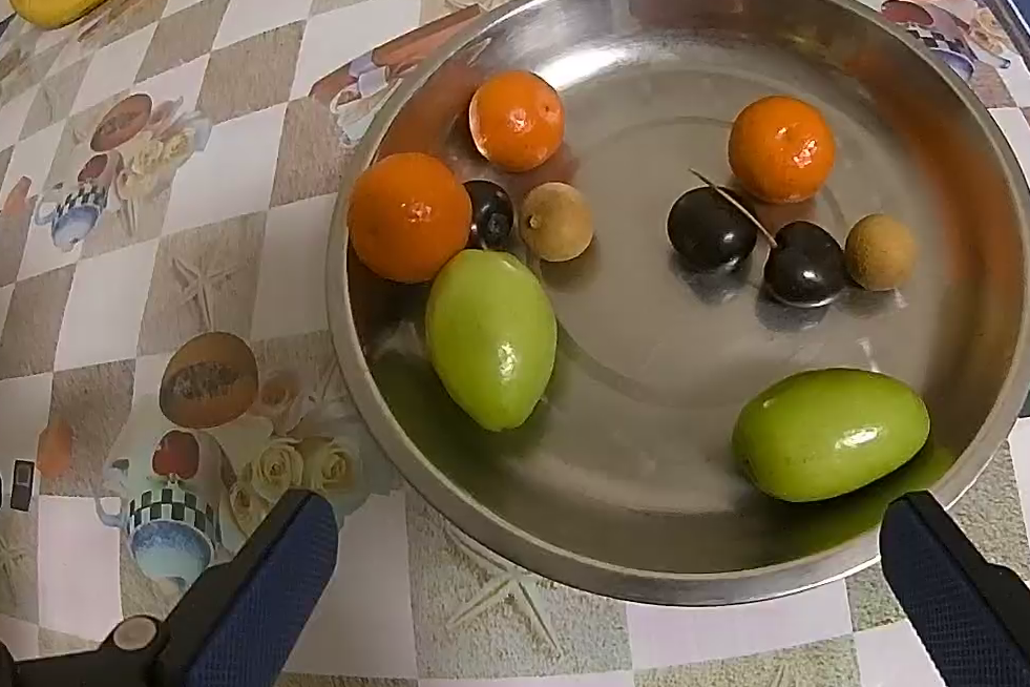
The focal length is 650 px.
Judged by actual dimensions rather than image size, the smaller of the dark round fruit near 709,231 and the green mango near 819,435 is the dark round fruit.
Left/right direction to push the green mango to the steel bowl near 621,492: left.
For the dark round fruit near 709,231 versus the green mango in the camera frame, the vertical direction is up.
The move from the dark round fruit near 709,231 to the steel bowl near 621,492 in camera left/right, up/down and forward/back is 2.8 centimetres left, 7.9 centimetres down and 0.9 centimetres back.
